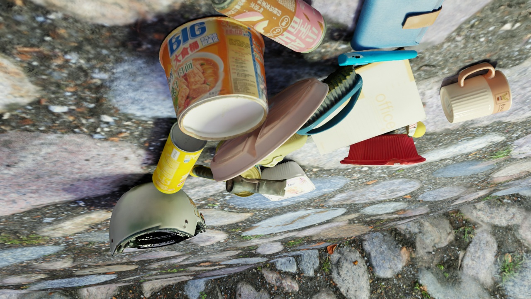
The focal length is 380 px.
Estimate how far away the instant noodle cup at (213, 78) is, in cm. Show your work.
Edge pixels: (213, 16), (213, 140)
Actual size across the line of sight: about 17.2 cm
Apparent size = 140 - 16 = 124 px
Depth = focal length * actual size / apparent size = 380 * 17.2 / 124 = 52.7 cm
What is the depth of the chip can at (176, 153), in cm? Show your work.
Edge pixels: (189, 136), (159, 191)
Actual size across the line of sight: about 12.7 cm
Apparent size = sqrt((189 - 159)^2 + (191 - 136)^2) = 63 px
Depth = focal length * actual size / apparent size = 380 * 12.7 / 63 = 76.6 cm
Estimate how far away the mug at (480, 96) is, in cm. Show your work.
Edge pixels: (440, 100), (508, 83)
Actual size across the line of sight: about 13.9 cm
Apparent size = sqrt((508 - 440)^2 + (100 - 83)^2) = 70 px
Depth = focal length * actual size / apparent size = 380 * 13.9 / 70 = 75.5 cm
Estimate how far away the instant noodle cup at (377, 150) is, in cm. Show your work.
Edge pixels: (340, 162), (425, 159)
Actual size across the line of sight: about 20.0 cm
Apparent size = sqrt((425 - 340)^2 + (162 - 159)^2) = 85 px
Depth = focal length * actual size / apparent size = 380 * 20.0 / 85 = 89.4 cm
